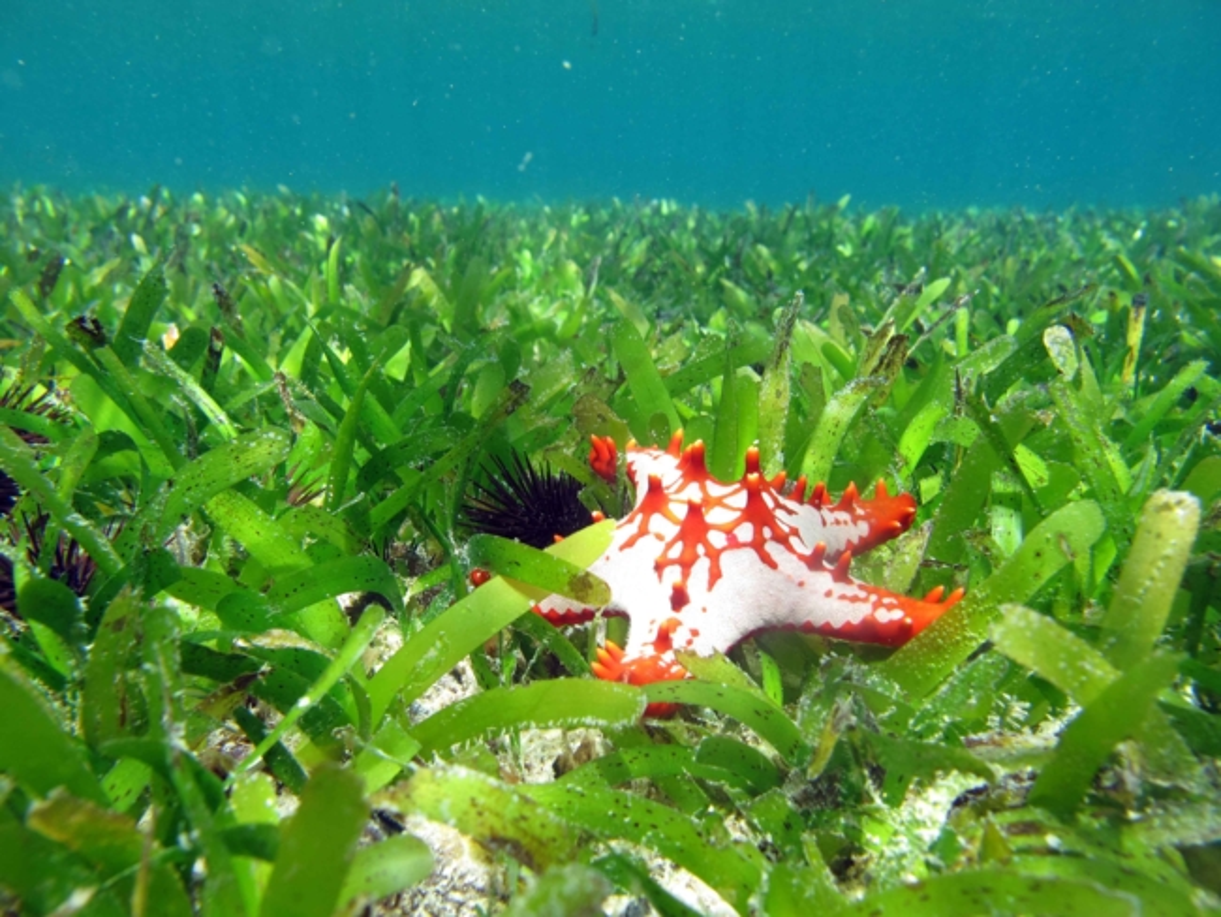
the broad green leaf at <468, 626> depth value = 34.3 centimeters
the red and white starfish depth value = 34.8 centimeters
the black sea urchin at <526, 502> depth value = 43.8 centimeters
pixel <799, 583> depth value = 34.1 centimeters
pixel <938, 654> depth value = 34.3 centimeters
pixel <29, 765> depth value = 25.8 centimeters
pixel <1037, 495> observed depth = 44.2 centimeters
